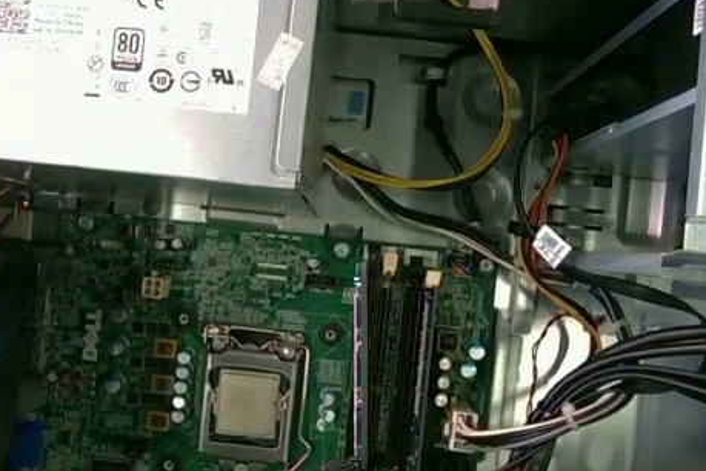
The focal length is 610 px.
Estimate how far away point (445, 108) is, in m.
0.32
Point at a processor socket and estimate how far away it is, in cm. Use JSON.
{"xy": [256, 365], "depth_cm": 30.4}
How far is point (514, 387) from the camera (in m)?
0.32
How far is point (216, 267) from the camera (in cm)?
31.0
